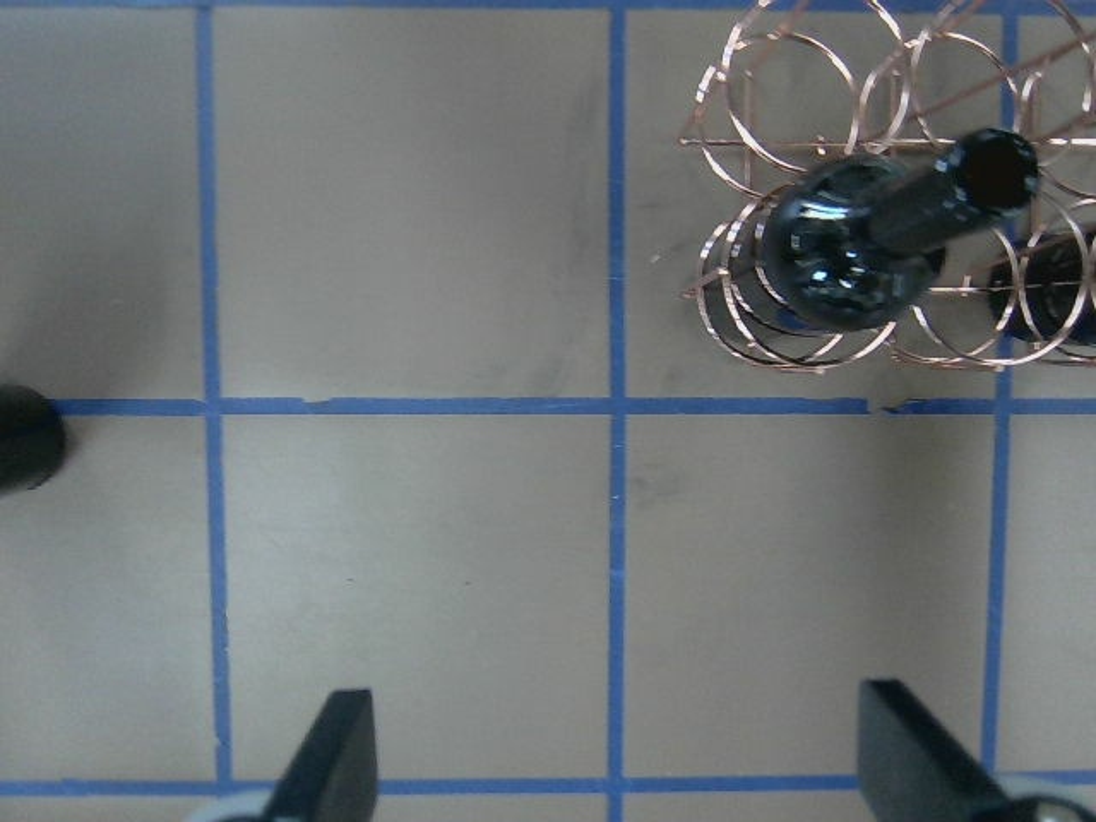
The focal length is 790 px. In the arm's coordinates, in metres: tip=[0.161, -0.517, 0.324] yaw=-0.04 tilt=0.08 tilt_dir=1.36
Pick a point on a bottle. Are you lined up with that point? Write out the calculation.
Bottle: pixel (850, 249)
Spot straight below the gripper: (566, 498)
Gap right in the picture ≈ 0.103 m
Gap up in the picture ≈ 0.116 m
Picture right, in the arm's axes = (cos(yaw), sin(yaw)) = (cos(-0.04), sin(-0.04)) = (0.999, -0.040)
Picture up, in the arm's axes = (-sin(yaw), cos(yaw)) = (0.040, 0.999)
Move = gap right × picture right + gap up × picture up = 0.103 × (0.999, -0.040) + 0.116 × (0.040, 0.999) = (0.108, 0.112) m
Target = tip + move = (0.161, -0.517) + (0.108, 0.112) = (0.269, -0.405) m
Distance to move = √(0.108² + 0.112²) = 0.156 m
Lined up (within 0.02 m)? 0.156 ≥ 0.02, so no
